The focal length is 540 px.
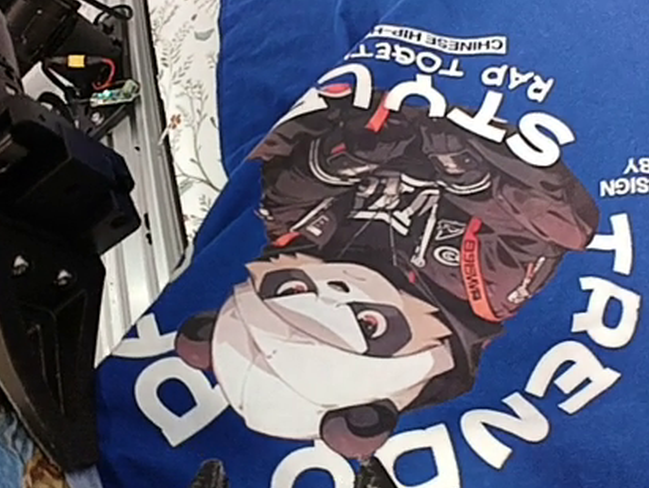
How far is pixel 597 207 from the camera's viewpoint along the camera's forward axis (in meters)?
0.22

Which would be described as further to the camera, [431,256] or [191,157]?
[191,157]

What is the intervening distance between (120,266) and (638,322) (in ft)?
1.07

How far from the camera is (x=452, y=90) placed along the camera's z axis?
27.2cm

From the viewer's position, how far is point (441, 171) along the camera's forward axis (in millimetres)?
254

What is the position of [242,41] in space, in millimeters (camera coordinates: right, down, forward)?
(-62, -155, 391)

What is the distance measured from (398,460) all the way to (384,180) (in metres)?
0.13

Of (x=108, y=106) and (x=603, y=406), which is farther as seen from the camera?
(x=108, y=106)

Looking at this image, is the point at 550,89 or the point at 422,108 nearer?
the point at 550,89

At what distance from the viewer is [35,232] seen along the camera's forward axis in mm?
156

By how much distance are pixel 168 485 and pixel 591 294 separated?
0.575 feet

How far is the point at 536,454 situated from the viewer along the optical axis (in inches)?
7.30

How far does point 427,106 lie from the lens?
27.3 centimetres

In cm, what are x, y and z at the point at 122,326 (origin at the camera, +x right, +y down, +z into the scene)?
(-13.6, 5.7, 34.5)

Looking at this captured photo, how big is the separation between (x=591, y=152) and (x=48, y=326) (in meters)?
0.23

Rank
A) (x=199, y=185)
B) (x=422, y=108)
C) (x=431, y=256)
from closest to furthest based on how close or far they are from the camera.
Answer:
(x=431, y=256), (x=422, y=108), (x=199, y=185)

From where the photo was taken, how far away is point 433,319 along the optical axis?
8.74 inches

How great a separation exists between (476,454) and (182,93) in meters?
0.34

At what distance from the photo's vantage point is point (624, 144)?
21.8cm

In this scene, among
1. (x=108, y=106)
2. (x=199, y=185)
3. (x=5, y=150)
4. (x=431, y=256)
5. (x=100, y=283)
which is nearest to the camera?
(x=5, y=150)

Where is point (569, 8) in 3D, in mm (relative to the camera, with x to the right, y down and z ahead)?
(137, -126, 256)

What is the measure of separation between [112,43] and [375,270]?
1.301ft

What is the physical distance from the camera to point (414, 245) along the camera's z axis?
0.24m
